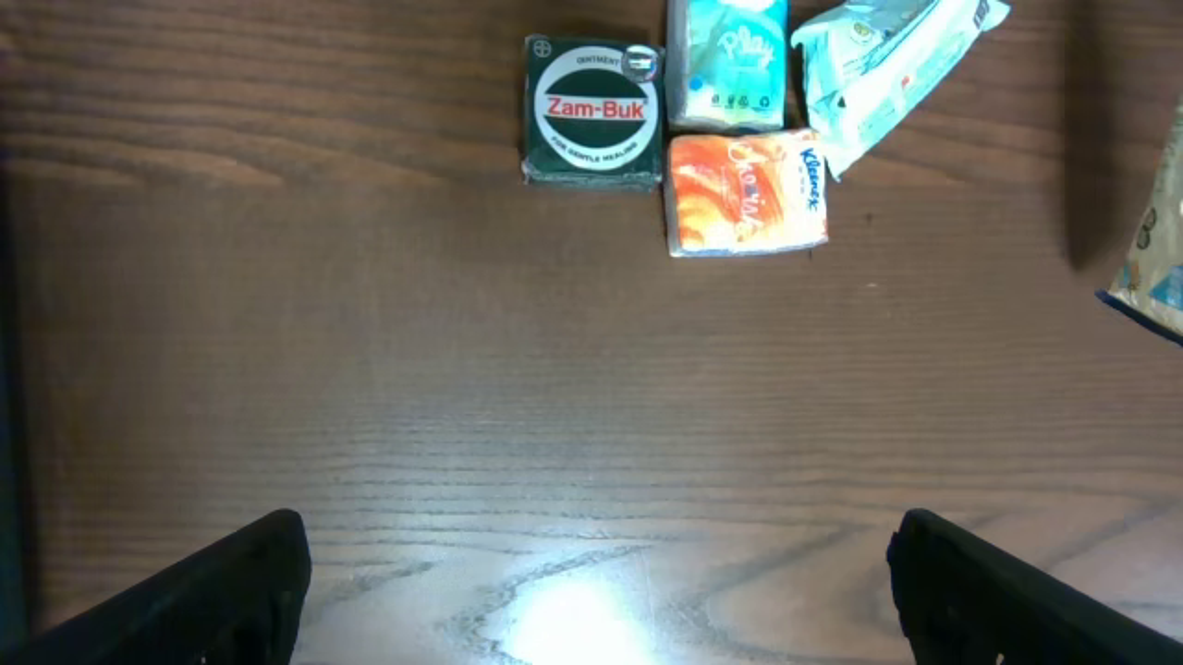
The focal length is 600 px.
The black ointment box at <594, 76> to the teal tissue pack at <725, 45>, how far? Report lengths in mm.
60

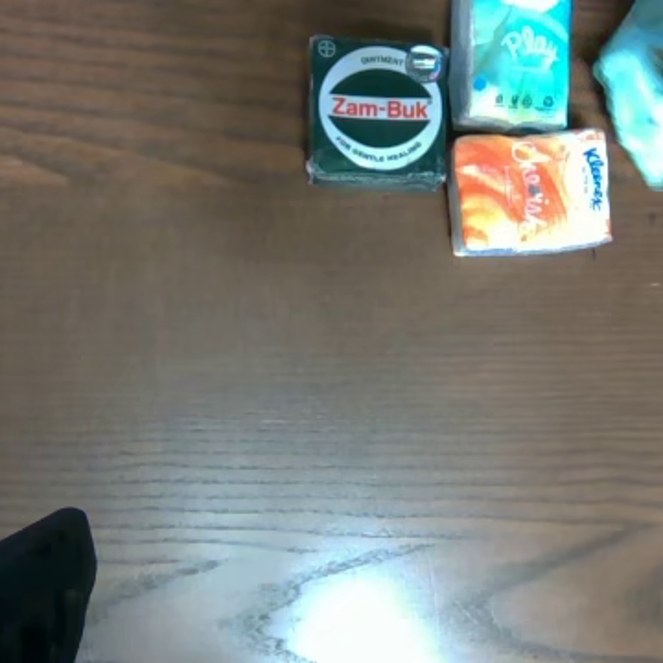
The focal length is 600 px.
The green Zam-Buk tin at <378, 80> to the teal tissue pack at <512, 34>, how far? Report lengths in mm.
64

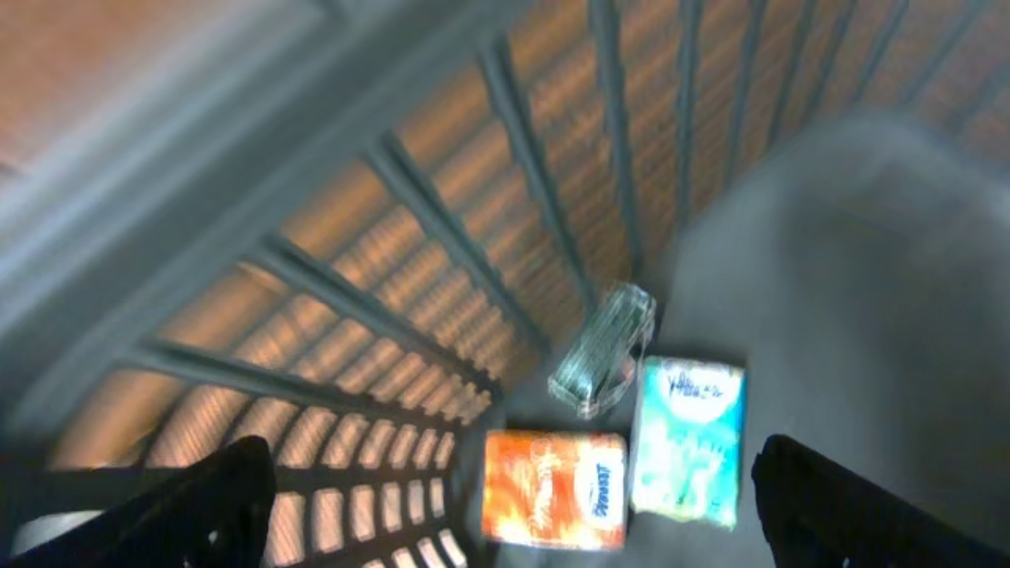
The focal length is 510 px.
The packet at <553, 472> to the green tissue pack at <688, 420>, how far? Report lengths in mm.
73

